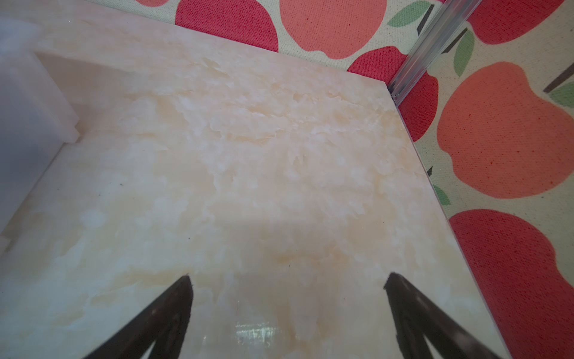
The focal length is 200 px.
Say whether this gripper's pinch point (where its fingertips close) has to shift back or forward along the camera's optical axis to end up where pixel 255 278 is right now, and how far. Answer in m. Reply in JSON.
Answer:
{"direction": "forward", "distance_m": 0.071}

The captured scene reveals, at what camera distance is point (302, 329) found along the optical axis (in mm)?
155

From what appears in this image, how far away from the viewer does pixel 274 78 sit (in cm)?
31.8

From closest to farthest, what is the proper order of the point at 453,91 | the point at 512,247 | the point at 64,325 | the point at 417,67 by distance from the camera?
the point at 64,325
the point at 512,247
the point at 453,91
the point at 417,67

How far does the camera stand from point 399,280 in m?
0.087

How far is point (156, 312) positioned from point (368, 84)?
43.0 cm

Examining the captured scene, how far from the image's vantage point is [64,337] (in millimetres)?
122

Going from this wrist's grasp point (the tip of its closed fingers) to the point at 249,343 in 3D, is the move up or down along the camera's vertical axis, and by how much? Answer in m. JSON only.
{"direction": "down", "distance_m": 0.064}

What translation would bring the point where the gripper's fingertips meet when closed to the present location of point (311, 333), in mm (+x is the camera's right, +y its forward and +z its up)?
(19, 62, -66)

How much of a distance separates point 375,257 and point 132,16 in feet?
1.494

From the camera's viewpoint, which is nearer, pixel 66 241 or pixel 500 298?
pixel 66 241

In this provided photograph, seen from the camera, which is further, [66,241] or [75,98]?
[75,98]

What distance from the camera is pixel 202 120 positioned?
23.6cm

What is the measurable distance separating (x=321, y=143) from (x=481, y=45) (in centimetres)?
29.0

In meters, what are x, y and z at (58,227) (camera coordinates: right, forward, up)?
(-0.169, 0.148, -0.038)

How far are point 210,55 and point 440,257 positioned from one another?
393 millimetres

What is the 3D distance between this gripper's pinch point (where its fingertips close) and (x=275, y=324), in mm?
83

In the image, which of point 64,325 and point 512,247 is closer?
point 64,325

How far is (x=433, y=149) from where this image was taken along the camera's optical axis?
0.366 meters

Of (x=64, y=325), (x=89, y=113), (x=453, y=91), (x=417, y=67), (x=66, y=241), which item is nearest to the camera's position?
(x=64, y=325)

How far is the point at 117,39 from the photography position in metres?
0.269

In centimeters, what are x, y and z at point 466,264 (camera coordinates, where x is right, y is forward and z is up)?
(20.2, 22.9, -9.8)

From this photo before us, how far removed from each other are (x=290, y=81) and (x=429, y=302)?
0.314 meters

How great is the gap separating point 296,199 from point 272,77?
201 millimetres

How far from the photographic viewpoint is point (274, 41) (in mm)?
386

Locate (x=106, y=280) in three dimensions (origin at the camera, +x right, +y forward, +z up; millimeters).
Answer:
(-127, 140, -71)

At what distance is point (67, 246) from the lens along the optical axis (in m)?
0.144
